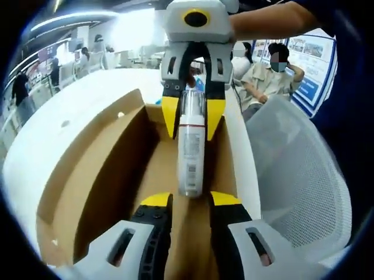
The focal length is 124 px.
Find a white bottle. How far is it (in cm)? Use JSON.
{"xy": [191, 152], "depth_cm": 12.5}
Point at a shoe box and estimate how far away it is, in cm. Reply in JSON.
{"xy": [104, 169], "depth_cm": 12.0}
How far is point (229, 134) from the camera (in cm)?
33.2
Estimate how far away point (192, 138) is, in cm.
12.5
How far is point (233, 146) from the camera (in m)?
0.301
